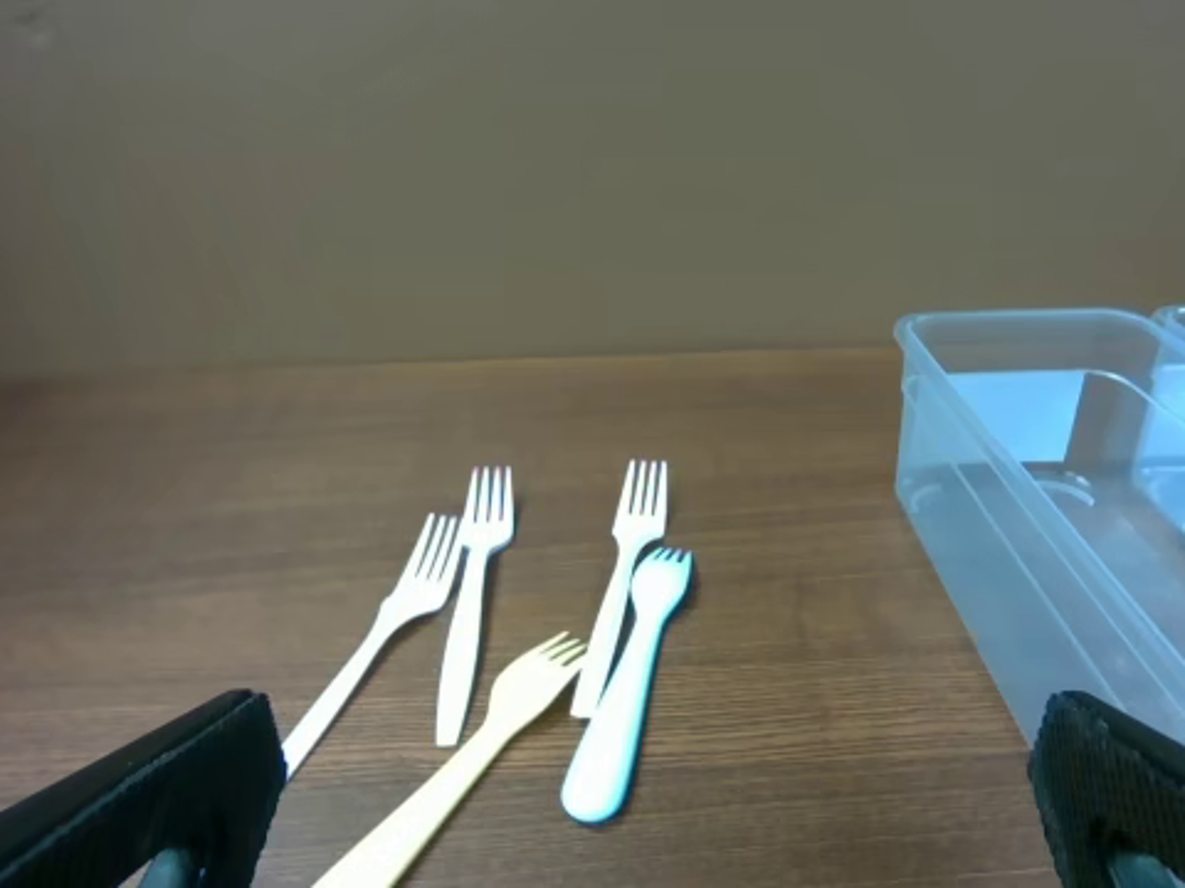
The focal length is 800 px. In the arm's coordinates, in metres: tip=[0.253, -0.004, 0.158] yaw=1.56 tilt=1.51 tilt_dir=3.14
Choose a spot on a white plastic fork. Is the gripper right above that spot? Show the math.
White plastic fork: pixel (418, 600)
Where the gripper would land: below the picture
Offset right in the picture ≈ -0.118 m
Offset up in the picture ≈ 0.224 m
Picture right, in the arm's axes = (cos(yaw), sin(yaw)) = (cos(1.56), sin(1.56)) = (0.011, 1.000)
Picture up, in the arm's axes = (-sin(yaw), cos(yaw)) = (-1.000, 0.011)
Move = offset right · picture right + offset up · picture up = -0.118 · (0.011, 1.000) + 0.224 · (-1.000, 0.011) = (-0.225, -0.116) m
Target = tip + move = (0.253, -0.004) + (-0.225, -0.116) = (0.028, -0.120) m
Length of the move = √((-0.225)² + (-0.116)²) = 0.253 m
Lined up (within 0.02 m)? 0.253 ≥ 0.02, so no
